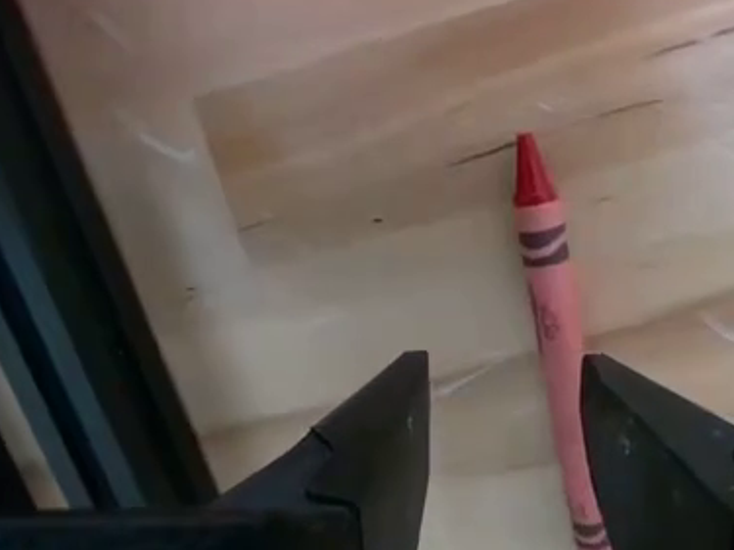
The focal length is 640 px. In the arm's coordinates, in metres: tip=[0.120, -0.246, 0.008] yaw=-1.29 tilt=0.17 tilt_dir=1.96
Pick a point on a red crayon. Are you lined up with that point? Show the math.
Red crayon: pixel (537, 206)
Where the gripper would land: (517, 328)
Error right in the image ≈ 0.003 m
Error up in the image ≈ 0.026 m
Image right, in the arm's axes = (cos(yaw), sin(yaw)) = (cos(-1.29), sin(-1.29)) = (0.277, -0.961)
Image up, in the arm's axes = (-sin(yaw), cos(yaw)) = (0.961, 0.277)
Move = error right × image right + error up × image up = 0.003 × (0.277, -0.961) + 0.026 × (0.961, 0.277) = (0.026, 0.004) m
Goal = tip + move = (0.120, -0.246) + (0.026, 0.004) = (0.146, -0.242) m
Length of the move = √(0.026² + 0.004²) = 0.026 m
Lined up (within 0.02 m)? 0.026 ≥ 0.02, so no
